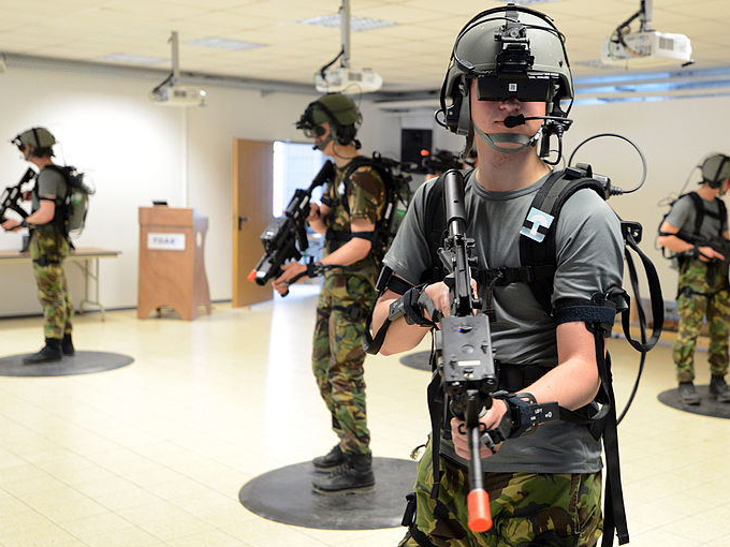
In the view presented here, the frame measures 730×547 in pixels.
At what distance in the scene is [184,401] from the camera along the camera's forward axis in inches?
251

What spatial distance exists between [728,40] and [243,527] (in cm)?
670

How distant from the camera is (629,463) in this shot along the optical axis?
5.03 metres

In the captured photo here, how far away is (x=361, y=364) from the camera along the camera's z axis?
426 cm

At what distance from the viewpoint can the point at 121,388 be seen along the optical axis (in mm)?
6727

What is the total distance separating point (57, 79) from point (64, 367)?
14.7ft

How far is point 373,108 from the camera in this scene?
13776 millimetres

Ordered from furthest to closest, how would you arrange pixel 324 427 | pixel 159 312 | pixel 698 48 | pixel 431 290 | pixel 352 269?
pixel 159 312
pixel 698 48
pixel 324 427
pixel 352 269
pixel 431 290

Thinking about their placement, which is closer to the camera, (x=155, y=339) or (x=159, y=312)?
(x=155, y=339)

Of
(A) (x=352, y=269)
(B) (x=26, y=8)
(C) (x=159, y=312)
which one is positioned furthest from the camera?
(C) (x=159, y=312)

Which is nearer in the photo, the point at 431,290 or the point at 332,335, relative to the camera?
the point at 431,290

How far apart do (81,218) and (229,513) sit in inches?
156

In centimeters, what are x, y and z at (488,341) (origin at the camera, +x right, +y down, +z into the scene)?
(22, 12, 154)

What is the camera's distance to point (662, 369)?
7.87 metres

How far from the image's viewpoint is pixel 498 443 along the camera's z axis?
1.54m

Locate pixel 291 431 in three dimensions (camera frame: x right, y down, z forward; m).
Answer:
(-0.46, 0.99, 5.57)

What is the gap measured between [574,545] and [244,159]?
10.3 meters

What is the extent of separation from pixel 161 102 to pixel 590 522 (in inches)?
299

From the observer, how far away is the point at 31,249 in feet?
24.1

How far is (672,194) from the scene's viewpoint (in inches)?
349

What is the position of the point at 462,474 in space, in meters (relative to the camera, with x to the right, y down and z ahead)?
(0.20, 0.42, 1.86)

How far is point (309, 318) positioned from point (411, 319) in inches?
352
